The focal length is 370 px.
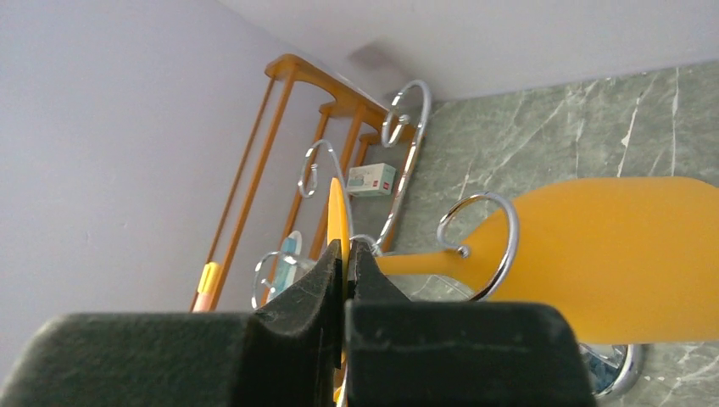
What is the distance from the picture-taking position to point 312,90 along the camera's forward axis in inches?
28.89

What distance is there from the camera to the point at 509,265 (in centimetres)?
13.8

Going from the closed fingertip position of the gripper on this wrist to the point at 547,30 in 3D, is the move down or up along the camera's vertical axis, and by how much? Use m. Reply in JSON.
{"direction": "up", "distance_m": 0.228}

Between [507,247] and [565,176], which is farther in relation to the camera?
[565,176]

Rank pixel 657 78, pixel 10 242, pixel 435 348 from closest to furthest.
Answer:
pixel 435 348 → pixel 657 78 → pixel 10 242

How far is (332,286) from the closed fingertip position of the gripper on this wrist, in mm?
55

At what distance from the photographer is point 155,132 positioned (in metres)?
0.613

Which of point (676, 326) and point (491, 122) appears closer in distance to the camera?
point (676, 326)

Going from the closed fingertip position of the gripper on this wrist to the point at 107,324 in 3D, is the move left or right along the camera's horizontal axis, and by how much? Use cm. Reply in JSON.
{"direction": "left", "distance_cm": 1.8}

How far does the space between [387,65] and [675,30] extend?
1.353ft

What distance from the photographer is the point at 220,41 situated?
0.654m

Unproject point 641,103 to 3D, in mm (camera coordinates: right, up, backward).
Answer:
(330, 118, -436)

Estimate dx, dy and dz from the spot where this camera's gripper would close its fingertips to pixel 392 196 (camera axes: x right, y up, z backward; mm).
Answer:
(57, 30, -572)

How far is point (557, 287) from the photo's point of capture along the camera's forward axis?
0.139 meters

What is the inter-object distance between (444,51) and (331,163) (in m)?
0.290

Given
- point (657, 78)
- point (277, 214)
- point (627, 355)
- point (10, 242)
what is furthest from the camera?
point (277, 214)

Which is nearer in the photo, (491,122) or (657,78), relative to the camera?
(657,78)

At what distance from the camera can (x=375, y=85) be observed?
0.768 m

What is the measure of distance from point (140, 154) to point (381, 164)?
0.419m

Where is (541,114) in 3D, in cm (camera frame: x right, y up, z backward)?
(25.7, 12.9, -53.7)

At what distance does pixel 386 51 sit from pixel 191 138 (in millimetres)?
372

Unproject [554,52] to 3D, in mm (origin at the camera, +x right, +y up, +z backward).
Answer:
(247, 195, -477)

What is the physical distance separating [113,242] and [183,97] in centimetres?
26.8

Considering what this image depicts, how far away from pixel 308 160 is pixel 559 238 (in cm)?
61.0

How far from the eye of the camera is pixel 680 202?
5.65 inches

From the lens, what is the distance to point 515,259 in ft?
0.471

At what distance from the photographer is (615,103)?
1.507 ft
